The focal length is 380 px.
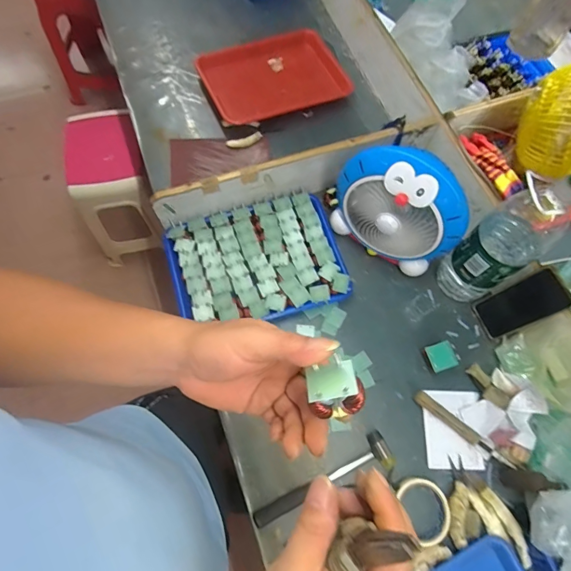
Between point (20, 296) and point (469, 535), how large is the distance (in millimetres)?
711

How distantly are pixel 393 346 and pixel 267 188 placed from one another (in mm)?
404

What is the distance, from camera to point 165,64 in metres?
0.996

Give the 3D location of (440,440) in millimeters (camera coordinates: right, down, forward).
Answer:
(274, 274, 683)

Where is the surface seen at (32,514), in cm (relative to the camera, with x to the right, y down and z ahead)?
(-14.9, 13.5, 22.6)

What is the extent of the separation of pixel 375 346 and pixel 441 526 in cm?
30.9

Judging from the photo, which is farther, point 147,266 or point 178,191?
point 147,266

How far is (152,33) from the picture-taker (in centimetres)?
105.1

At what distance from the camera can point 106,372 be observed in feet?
1.045

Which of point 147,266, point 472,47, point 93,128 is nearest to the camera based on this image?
point 472,47

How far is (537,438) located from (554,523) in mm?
141

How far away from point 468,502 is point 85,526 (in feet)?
2.007

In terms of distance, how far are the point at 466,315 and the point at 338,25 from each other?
83.1cm

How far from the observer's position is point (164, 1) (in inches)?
42.40

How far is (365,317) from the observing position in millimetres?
766

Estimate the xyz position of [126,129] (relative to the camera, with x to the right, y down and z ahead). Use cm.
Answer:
(-53.0, -52.0, 128.2)

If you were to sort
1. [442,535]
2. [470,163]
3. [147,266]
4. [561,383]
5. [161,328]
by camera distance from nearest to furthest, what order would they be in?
[161,328] < [442,535] < [561,383] < [470,163] < [147,266]

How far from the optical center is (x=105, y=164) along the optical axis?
1.231 meters

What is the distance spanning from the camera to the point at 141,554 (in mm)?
281

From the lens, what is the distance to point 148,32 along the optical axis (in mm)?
1060

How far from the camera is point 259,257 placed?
75.4cm

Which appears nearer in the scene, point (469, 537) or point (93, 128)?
point (469, 537)

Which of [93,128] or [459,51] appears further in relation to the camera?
[93,128]
